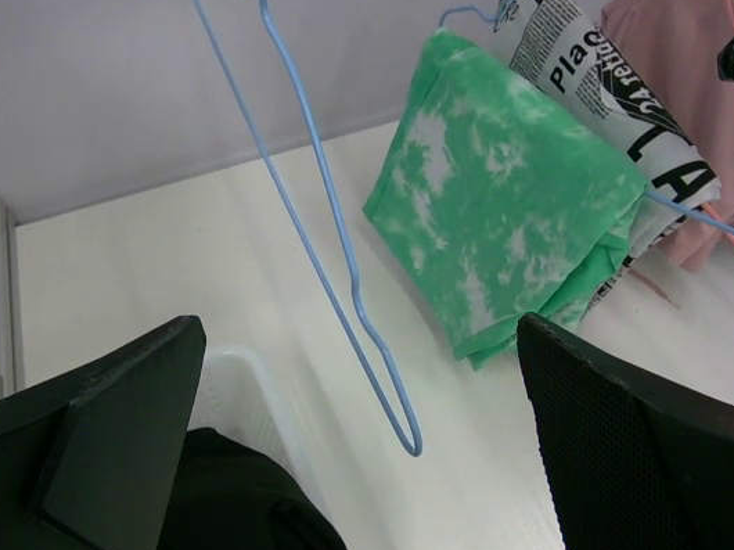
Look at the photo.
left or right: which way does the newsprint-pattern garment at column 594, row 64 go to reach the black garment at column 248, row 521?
Left.

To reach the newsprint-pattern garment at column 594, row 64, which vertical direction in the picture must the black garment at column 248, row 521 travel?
Up.

